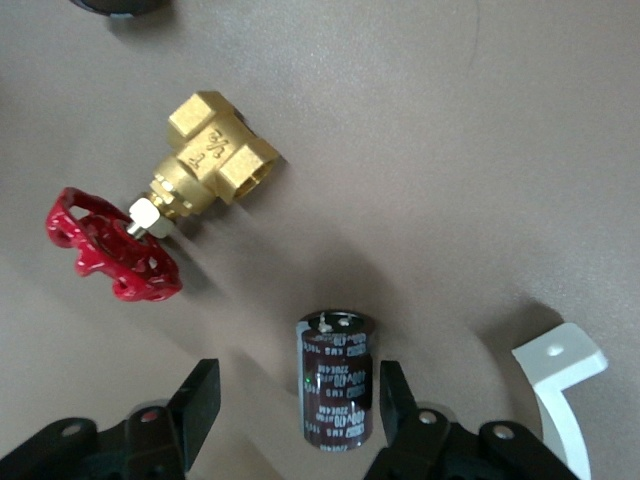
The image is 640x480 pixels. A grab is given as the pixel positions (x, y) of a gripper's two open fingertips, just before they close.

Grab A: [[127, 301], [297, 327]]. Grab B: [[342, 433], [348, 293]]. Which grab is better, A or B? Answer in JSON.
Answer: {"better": "B", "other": "finger_hits_object"}

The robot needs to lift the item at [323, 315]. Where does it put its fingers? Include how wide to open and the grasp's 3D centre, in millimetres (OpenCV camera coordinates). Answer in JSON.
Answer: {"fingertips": [[278, 362], [400, 370]], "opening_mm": 51, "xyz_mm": [6, 51, 161]}

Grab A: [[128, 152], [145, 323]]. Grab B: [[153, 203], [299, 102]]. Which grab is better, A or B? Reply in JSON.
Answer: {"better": "A", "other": "finger_hits_object"}

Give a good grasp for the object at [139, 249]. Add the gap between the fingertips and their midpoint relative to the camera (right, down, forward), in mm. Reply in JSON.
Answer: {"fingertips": [[138, 143], [278, 224]], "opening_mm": 64, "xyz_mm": [-45, -24, 152]}

